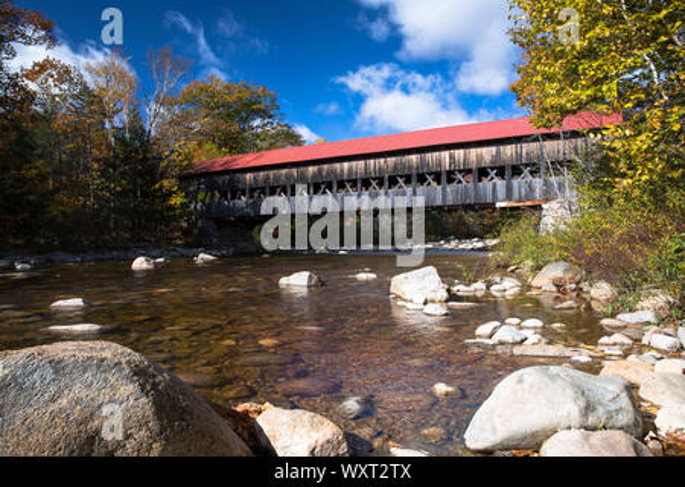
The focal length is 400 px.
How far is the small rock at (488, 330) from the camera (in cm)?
421.9
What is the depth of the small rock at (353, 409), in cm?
263.1
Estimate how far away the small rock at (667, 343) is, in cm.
351.8
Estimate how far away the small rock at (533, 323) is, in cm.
455.9
